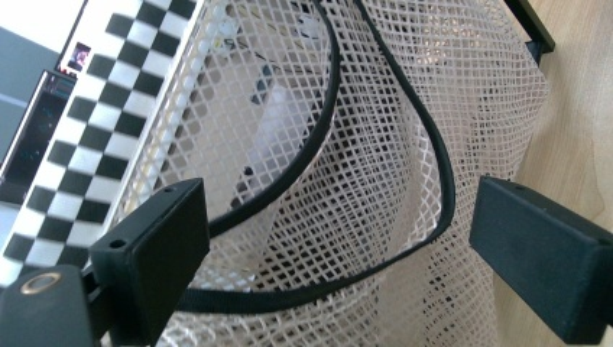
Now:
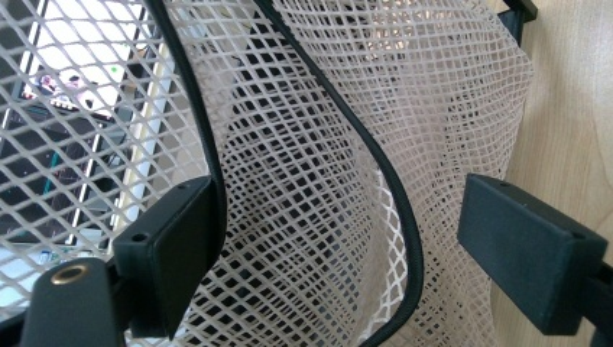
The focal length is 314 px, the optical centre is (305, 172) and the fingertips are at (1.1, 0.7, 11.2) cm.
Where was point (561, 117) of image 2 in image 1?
[565, 135]
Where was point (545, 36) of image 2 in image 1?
[559, 67]
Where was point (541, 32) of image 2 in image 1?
[556, 63]
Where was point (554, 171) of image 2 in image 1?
[554, 178]
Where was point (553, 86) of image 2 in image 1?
[561, 108]
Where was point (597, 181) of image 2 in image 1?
[589, 189]
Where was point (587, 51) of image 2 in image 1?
[593, 82]
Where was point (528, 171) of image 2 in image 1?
[532, 177]
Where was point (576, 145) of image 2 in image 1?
[575, 158]
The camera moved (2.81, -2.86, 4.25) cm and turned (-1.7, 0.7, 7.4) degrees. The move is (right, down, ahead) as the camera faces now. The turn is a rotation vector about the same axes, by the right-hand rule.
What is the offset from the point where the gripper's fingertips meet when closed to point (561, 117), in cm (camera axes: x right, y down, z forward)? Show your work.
In image 1: (565, 135)
Lens distortion: small
Corrected for the turn = (565, 135) rotated by (1.7, -0.7, -7.4) degrees = (553, 93)
Disparity in y = 93 - 117 = -24 px
Pixels from centre = 93 - 172 = -79 px
Depth = (focal length * move down - pixels from centre * move ahead) / disparity = (314 * (-2.86) - (-79) * 4.25) / (-24) = (-898.04 - (-335.75)) / (-24) = -562.29 / (-24) = 23.4 cm
Right of the camera ≈ 19.4 cm
Down from the camera ≈ -4.2 cm
From the fingertips = (right, down, depth) - fingertips = (19.4, -4.2, 23.4) - (1.1, 0.7, 11.2) = (18.3, -4.9, 12.2) cm
Is that point where the fingertips would close? no
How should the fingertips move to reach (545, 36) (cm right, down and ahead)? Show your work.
In image 1: (559, 67)
Lens distortion: small, but the shift is too small to rely on once the turn is undone
Estimated depth ≈ 24.7 cm
Right of the camera ≈ 19.2 cm
Down from the camera ≈ -10.8 cm
From the fingertips = (right, down, depth) - fingertips = (19.2, -10.8, 24.7) - (1.1, 0.7, 11.2) = (18.1, -11.5, 13.5) cm
Is that point where the fingertips would close? no
